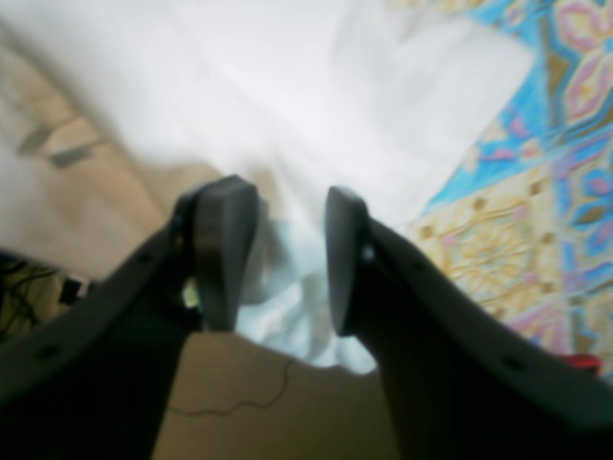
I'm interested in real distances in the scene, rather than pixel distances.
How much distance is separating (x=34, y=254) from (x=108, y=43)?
11.7cm

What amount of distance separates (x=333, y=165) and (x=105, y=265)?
0.454 ft

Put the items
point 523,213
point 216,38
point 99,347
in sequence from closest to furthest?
point 99,347, point 216,38, point 523,213

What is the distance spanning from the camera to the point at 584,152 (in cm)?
21.9

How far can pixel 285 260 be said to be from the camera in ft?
0.672

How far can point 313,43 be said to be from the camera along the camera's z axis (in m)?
0.177

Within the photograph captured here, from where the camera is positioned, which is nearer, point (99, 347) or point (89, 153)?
point (99, 347)

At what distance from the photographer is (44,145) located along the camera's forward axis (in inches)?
6.48

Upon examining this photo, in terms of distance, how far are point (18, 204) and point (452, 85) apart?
0.780 feet

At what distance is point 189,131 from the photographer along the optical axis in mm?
177

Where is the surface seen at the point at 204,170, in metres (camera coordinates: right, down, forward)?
(-0.055, -0.032, 0.183)

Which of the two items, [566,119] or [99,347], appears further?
[566,119]

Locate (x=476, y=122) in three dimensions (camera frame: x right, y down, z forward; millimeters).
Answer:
(93, -60, 202)

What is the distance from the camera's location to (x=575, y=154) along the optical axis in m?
0.218

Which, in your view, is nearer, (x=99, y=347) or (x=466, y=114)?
(x=99, y=347)

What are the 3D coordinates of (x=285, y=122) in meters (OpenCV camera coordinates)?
(-0.011, -0.056, 0.185)

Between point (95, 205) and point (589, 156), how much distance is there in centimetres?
28.4

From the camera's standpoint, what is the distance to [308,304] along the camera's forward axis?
21.3 centimetres

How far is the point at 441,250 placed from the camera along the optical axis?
22.2 cm

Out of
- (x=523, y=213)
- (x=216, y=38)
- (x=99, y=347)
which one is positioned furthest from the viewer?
(x=523, y=213)

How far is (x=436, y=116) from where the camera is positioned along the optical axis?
0.198m

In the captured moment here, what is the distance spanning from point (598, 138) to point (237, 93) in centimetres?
21.1

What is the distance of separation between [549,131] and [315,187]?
0.138m
